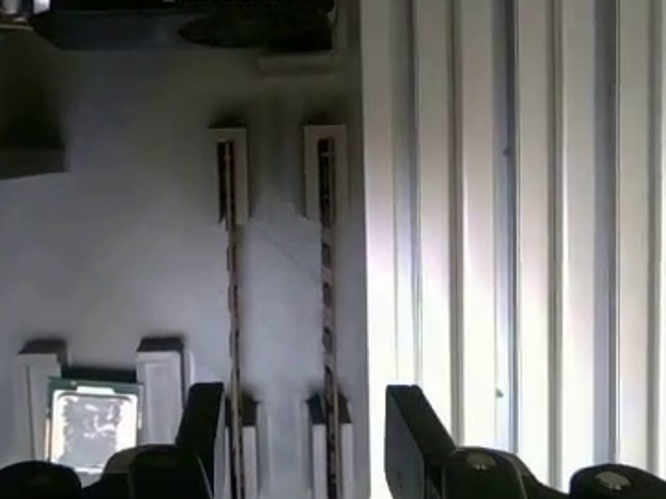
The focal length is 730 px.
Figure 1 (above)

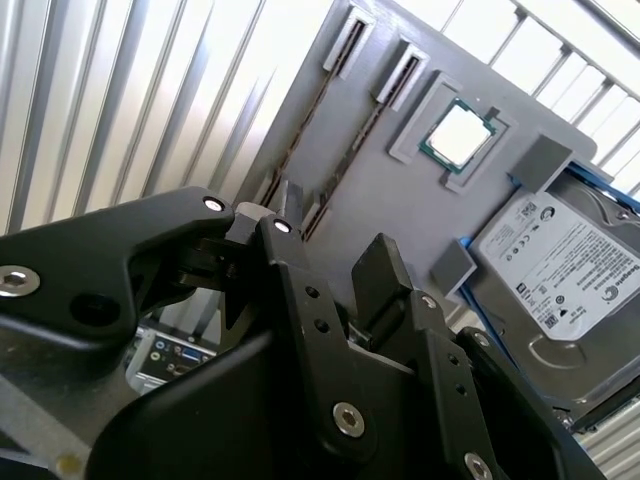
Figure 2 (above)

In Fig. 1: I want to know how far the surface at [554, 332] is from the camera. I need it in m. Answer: 0.307 m.
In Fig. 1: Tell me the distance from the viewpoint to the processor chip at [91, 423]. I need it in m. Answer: 0.279 m.
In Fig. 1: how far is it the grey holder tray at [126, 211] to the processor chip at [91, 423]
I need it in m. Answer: 0.083 m.
